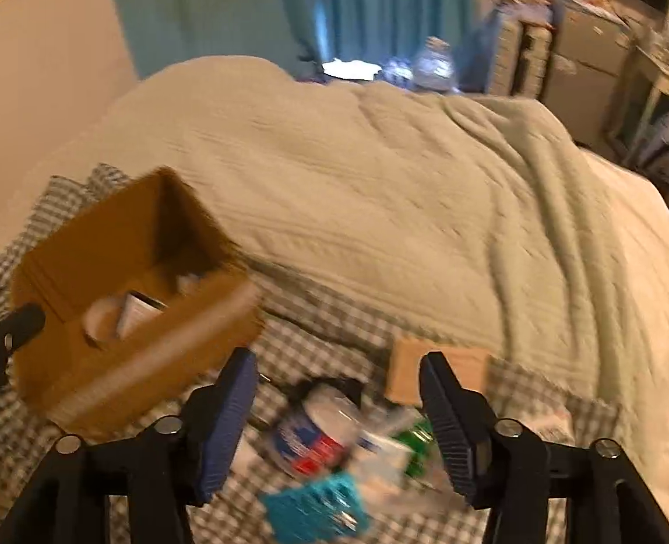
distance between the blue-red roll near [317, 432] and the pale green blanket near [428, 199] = 15 in
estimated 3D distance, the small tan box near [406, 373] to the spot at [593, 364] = 10 in
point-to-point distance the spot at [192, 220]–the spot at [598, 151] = 87 in
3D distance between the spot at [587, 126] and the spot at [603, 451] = 87 in
